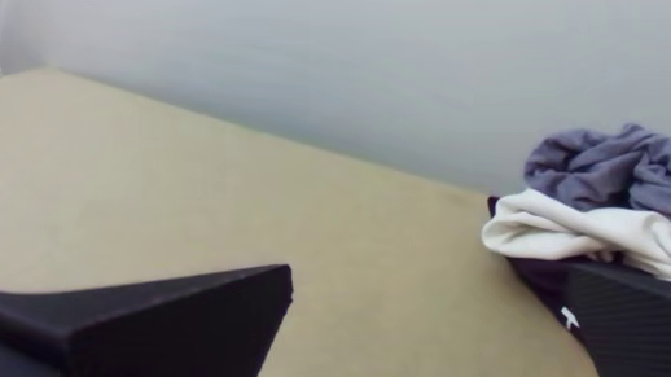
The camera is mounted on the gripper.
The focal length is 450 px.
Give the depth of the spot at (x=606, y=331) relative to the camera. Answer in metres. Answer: 0.078
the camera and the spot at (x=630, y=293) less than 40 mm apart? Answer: No.
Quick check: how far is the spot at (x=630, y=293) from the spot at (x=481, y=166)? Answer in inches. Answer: 21.3
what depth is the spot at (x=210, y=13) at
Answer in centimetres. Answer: 65.5
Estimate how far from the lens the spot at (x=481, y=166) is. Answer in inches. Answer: 23.2
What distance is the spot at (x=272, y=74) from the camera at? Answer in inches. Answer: 25.6
